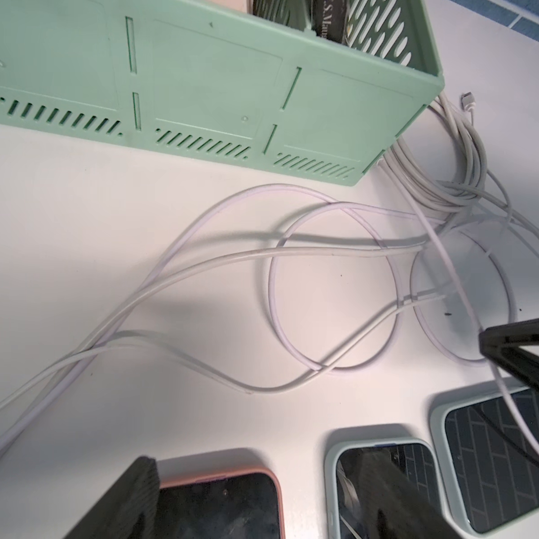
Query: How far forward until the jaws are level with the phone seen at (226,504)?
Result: approx. 0.026 metres
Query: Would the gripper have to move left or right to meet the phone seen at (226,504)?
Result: left
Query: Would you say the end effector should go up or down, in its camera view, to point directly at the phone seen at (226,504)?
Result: down
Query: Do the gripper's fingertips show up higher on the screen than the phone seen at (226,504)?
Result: yes
